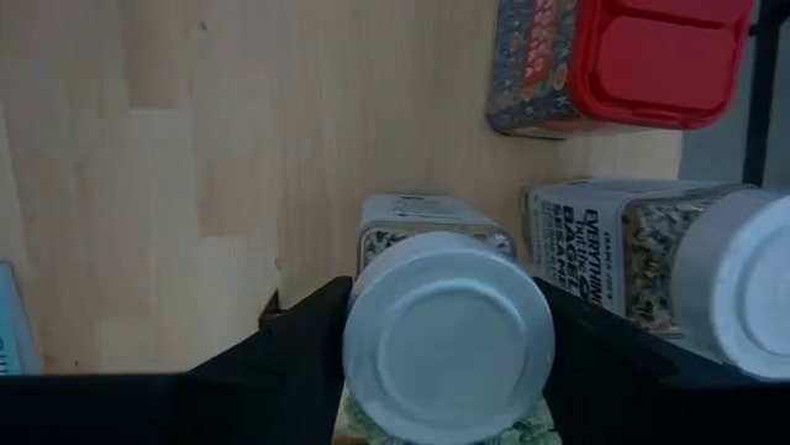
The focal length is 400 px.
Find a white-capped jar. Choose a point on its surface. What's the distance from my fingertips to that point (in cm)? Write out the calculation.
Where the fingertips would meet: at (436, 292), depth: about 10.9 cm
White-capped jar: at (447, 343), depth: about 8.2 cm
Ahead = object depth - fingertip depth = 8.2 - 10.9 = -2.7 cm
Right of the fingertips: about 0.0 cm
Down from the fingertips: about 0.6 cm
Distance = sqrt(ahead^2 + right^2 + down^2) = sqrt((-2.7)^2 + 0.0^2 + 0.6^2) = 2.8 cm
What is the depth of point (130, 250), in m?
0.315
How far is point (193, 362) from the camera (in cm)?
33.4
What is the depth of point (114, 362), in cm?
32.7
